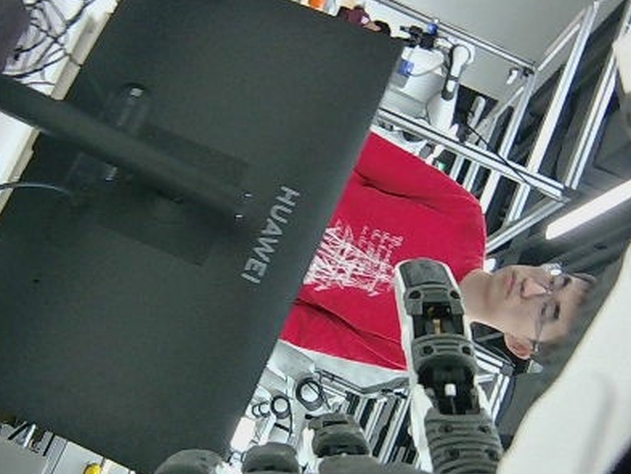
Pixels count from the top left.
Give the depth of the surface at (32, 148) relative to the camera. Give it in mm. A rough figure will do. 799
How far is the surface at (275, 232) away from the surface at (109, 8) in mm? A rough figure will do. 538
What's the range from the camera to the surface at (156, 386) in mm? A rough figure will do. 732
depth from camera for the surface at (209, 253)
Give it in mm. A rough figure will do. 772
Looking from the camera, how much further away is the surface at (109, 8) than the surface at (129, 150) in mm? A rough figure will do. 409
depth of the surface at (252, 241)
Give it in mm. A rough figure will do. 776
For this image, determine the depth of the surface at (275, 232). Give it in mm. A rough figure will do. 780
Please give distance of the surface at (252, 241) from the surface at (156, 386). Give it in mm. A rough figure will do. 177
